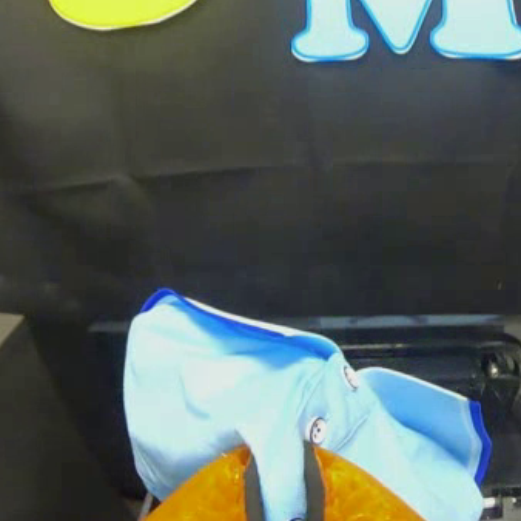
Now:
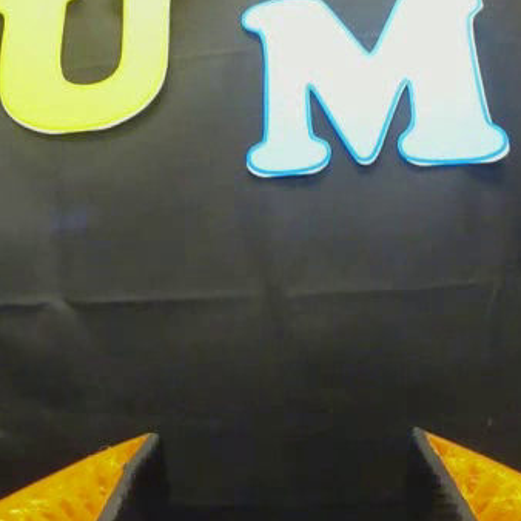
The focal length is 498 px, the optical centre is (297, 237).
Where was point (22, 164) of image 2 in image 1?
[77, 60]
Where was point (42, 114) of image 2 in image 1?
[93, 12]
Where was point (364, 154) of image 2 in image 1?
[399, 45]
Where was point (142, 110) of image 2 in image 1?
[191, 4]
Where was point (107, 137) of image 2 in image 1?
[158, 30]
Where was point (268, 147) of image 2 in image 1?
[312, 35]
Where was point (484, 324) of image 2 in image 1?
[499, 198]
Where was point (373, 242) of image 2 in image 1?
[406, 123]
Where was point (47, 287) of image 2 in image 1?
[112, 167]
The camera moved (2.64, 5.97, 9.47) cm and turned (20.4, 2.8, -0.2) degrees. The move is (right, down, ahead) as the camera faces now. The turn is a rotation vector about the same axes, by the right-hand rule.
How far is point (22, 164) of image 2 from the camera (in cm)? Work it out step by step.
Same point in image 1: (77, 60)
Lens distortion: too large to triangulate
Estimated depth ≈ 66.1 cm
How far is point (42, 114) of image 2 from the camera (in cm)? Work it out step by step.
Same point in image 1: (93, 12)
Lens distortion: too large to triangulate
Estimated depth ≈ 65.8 cm
